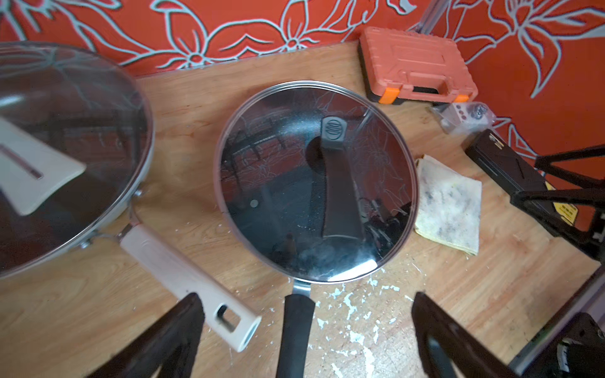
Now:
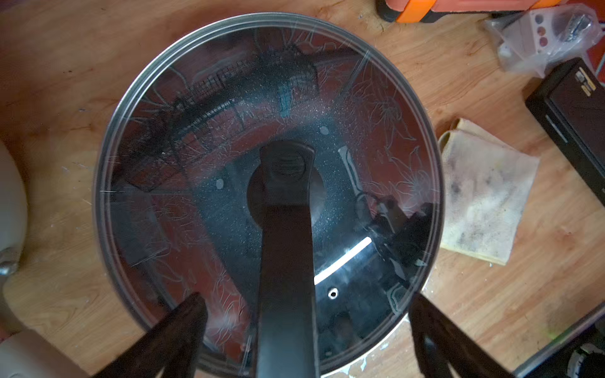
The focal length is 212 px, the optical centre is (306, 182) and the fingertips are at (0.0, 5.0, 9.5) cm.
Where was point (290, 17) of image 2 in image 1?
[325, 84]
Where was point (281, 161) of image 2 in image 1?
[329, 125]
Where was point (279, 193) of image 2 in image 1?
[329, 143]
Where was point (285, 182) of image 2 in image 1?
[331, 138]
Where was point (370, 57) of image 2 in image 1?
[372, 110]
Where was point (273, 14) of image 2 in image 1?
[317, 82]
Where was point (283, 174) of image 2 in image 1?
[330, 133]
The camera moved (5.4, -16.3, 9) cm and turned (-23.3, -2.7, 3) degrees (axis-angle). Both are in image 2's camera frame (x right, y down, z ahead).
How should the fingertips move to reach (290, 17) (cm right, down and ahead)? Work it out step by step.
In image 1: (325, 84)
Lens distortion: small, but non-square pixels can throw off triangulation
Depth: about 17.4 cm
Right of the camera: about -1.3 cm
Down from the camera: about -12.8 cm
Offset = (right, down, depth) - fingertips = (-1.3, -12.8, 17.4) - (0.0, 5.0, 9.5) = (-1.3, -17.8, 7.9) cm
Between the fingers? no
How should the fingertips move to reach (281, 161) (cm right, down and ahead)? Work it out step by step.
In image 1: (329, 125)
Lens distortion: small
With the camera's turn undone = (329, 125) rotated by (23.3, 2.7, -3) degrees = (340, 12)
Parallax in y = 12 - 161 = -149 px
Pixels from centre = 12 - 182 = -170 px
Depth = (focal length * move down - pixels from centre * move ahead) / parallax = (212 * (-16.3) - (-170) * 9) / (-149) = (-3455.6 - (-1530)) / (-149) = -1925.6 / (-149) = 12.9 cm
Right of the camera = (x - centre x) * depth / focal length = (281 - 306) * 12.9 / 212 = -1.5 cm
Down from the camera = (y - centre y) * depth / focal length = (161 - 182) * 12.9 / 212 = -1.3 cm
Offset = (right, down, depth) - fingertips = (-1.5, -1.3, 12.9) - (0.0, 5.0, 9.5) = (-1.5, -6.3, 3.4) cm
Between the fingers? no
